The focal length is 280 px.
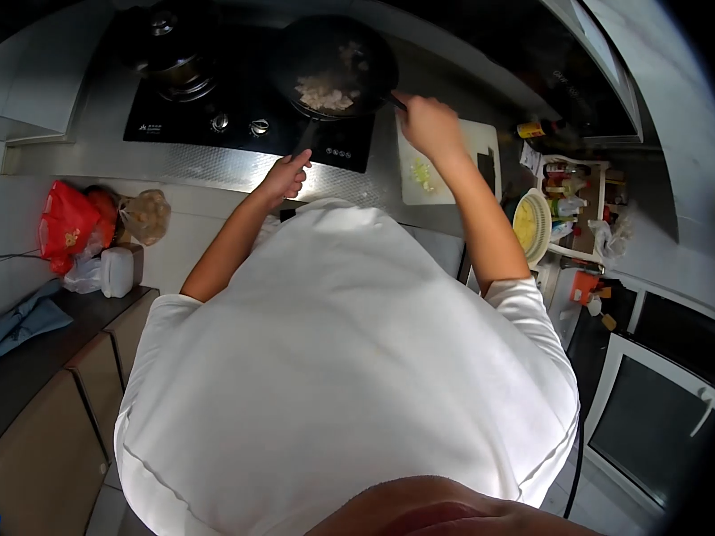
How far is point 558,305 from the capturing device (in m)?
1.019

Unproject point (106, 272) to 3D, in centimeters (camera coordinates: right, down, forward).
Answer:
(-117.1, 3.0, 89.4)

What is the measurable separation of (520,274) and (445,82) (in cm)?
67.2

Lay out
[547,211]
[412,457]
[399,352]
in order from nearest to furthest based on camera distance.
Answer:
[412,457]
[399,352]
[547,211]

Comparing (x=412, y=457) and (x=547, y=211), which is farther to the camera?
(x=547, y=211)

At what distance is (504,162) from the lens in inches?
34.07

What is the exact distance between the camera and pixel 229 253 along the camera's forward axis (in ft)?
1.341

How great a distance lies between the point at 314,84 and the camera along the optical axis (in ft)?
1.848

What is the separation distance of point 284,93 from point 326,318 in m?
0.592

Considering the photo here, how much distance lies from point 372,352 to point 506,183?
3.059 feet

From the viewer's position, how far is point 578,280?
3.176ft

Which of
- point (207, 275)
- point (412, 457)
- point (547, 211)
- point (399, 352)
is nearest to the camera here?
point (412, 457)

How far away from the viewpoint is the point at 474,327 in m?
0.250

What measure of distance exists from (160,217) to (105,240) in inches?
13.01

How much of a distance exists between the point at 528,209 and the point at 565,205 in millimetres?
176

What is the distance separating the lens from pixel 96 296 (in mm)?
911

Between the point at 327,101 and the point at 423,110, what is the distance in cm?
31.9

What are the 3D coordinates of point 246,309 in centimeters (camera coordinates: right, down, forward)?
(-11.5, 4.4, 26.8)

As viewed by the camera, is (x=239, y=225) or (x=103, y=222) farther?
(x=103, y=222)

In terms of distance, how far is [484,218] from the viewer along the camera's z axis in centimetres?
37.0

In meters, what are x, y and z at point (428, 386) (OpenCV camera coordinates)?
(0.061, 0.097, 0.208)

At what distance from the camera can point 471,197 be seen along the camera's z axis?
14.48 inches

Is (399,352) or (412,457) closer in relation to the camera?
(412,457)
